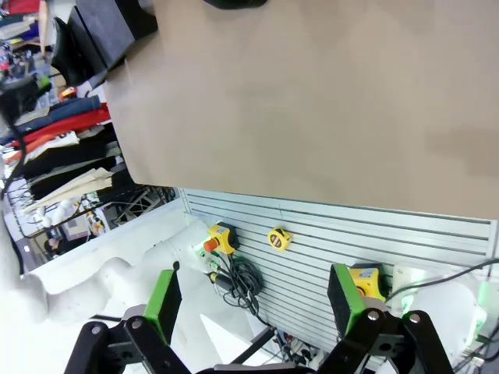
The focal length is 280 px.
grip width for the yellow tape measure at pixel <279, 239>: 5.9 centimetres.
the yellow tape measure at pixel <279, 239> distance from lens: 71.2 centimetres.
